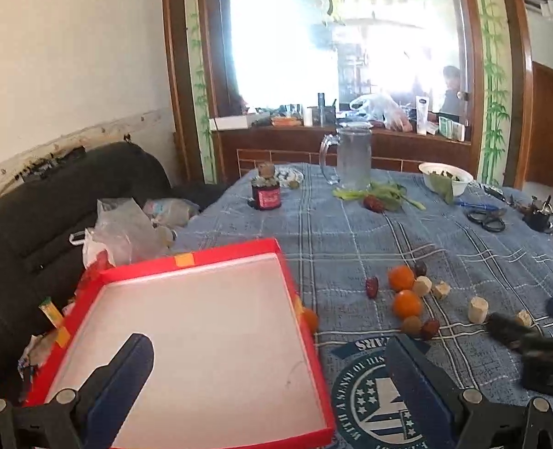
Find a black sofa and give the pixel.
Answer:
[19, 242]

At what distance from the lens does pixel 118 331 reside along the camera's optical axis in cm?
25.9

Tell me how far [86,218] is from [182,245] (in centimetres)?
77.6

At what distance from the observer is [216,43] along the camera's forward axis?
1.246m

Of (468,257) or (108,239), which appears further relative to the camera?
(108,239)

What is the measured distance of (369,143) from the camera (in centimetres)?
57.9

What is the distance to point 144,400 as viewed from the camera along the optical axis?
18.5 cm

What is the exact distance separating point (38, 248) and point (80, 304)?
74.0 centimetres

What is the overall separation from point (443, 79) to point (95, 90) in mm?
1648

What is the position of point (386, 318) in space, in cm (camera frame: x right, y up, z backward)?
(12.2, -10.1, -28.4)

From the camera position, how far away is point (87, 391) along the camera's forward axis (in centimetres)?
5.8

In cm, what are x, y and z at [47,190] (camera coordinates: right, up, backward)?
(-85.2, 15.7, -80.6)

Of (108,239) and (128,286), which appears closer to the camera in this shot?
(128,286)

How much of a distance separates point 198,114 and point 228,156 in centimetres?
36.4

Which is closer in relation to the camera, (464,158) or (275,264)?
(275,264)

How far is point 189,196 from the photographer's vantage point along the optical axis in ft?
4.405

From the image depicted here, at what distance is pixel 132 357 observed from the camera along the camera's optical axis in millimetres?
81

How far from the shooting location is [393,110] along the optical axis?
3.378 feet

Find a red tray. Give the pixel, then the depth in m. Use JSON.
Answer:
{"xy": [304, 371], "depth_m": 0.203}
